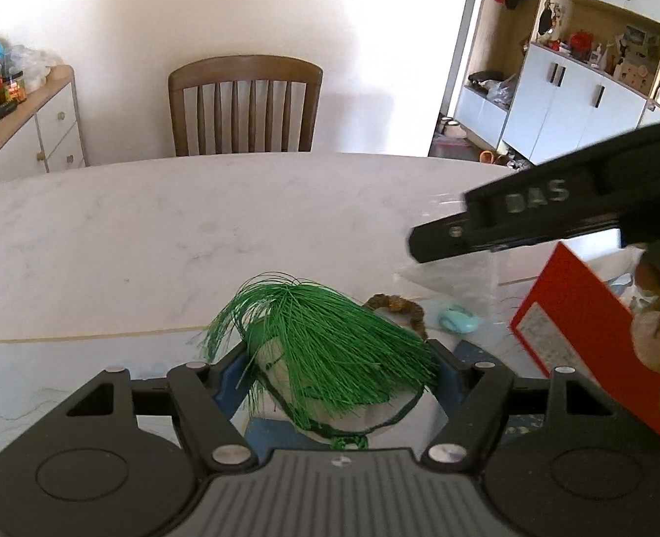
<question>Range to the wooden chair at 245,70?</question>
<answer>921 mm</answer>
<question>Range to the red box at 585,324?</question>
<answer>244 mm</answer>
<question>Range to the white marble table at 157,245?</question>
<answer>346 mm</answer>
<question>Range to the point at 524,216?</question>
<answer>93 mm</answer>
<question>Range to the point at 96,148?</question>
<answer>982 mm</answer>
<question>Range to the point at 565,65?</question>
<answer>1681 mm</answer>
